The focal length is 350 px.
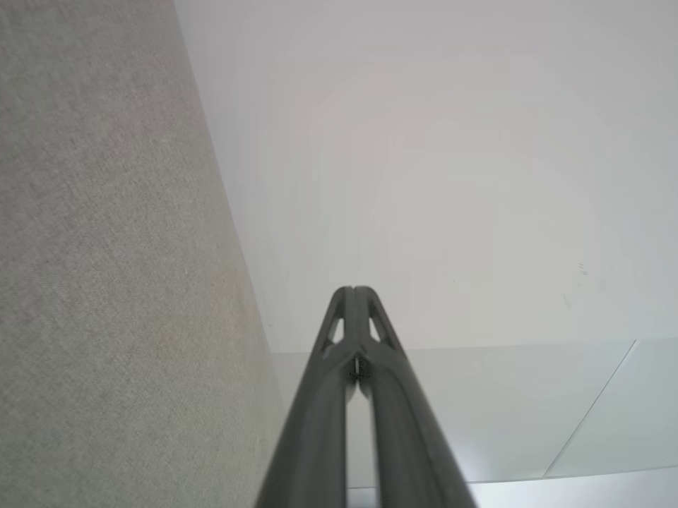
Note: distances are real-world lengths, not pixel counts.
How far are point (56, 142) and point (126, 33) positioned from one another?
0.349 feet

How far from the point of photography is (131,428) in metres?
0.219

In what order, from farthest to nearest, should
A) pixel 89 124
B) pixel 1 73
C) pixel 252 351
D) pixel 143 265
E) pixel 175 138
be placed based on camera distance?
1. pixel 252 351
2. pixel 175 138
3. pixel 143 265
4. pixel 89 124
5. pixel 1 73

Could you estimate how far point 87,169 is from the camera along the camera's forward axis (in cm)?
18.6

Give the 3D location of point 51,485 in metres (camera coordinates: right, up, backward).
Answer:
(-0.136, -0.110, -0.166)

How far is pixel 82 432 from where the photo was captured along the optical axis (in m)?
0.182

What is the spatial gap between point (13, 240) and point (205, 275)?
0.184 meters

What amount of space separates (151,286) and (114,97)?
121 millimetres

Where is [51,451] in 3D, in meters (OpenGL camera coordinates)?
(-0.136, -0.093, -0.166)

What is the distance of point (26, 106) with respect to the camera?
151 mm

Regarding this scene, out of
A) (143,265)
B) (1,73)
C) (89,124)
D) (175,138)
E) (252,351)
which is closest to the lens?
(1,73)

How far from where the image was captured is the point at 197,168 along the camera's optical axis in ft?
1.069

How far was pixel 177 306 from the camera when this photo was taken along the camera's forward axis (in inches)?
10.78

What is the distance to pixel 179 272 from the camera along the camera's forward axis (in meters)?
0.280

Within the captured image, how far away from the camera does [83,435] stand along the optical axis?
0.602 ft

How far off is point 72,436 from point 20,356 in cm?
5.5

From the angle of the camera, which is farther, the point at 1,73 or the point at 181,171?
the point at 181,171

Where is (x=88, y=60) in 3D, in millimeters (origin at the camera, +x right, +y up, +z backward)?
(-138, 107, -188)

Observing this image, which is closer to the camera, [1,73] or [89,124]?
[1,73]

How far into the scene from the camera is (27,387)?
0.153 meters

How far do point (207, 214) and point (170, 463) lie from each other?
21.1 centimetres

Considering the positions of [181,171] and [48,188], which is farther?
[181,171]

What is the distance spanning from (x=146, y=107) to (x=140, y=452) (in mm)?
231
